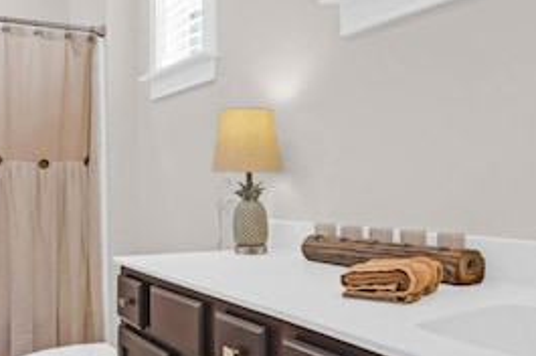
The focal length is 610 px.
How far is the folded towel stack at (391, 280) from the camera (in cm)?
121.0
